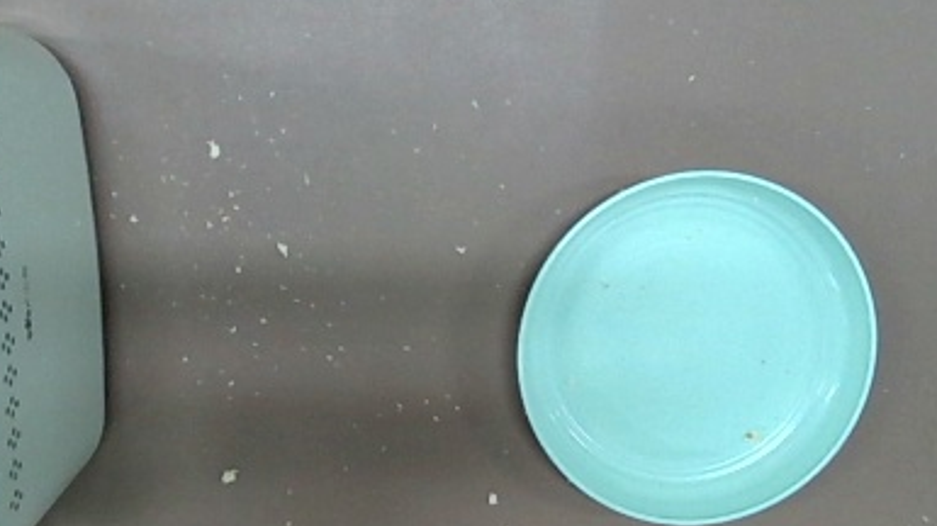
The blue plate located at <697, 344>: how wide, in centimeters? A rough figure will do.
It's about 20 cm across.

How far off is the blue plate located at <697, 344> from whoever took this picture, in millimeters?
Roughly 532 mm.

